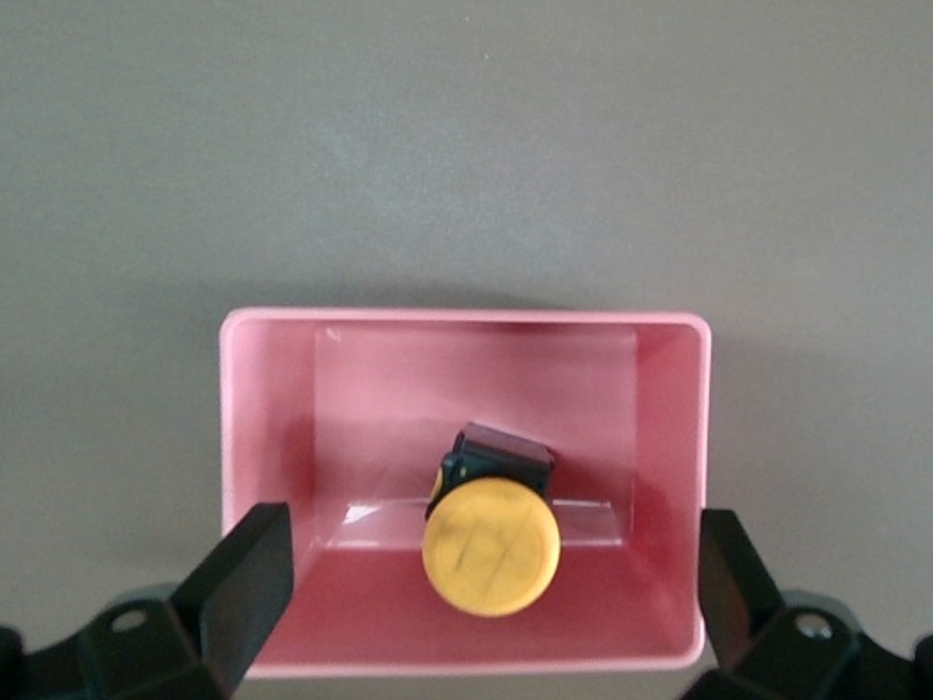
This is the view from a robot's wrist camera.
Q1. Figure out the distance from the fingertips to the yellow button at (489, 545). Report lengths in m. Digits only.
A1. 0.035

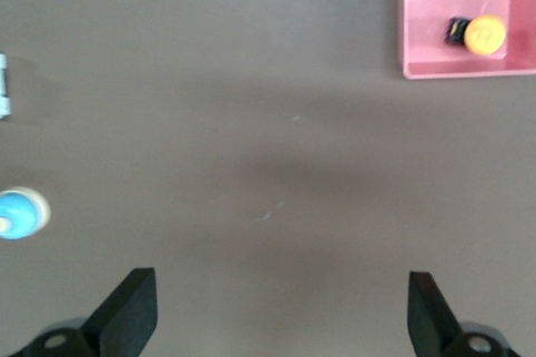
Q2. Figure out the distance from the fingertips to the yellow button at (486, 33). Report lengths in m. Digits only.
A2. 0.348

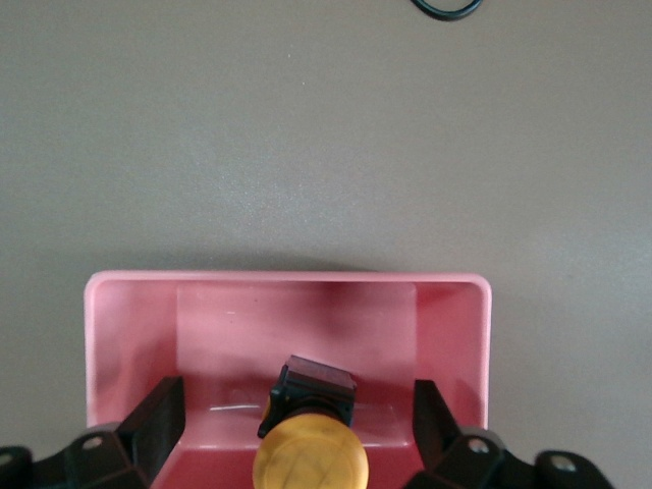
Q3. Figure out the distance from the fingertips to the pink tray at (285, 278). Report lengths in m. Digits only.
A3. 0.048

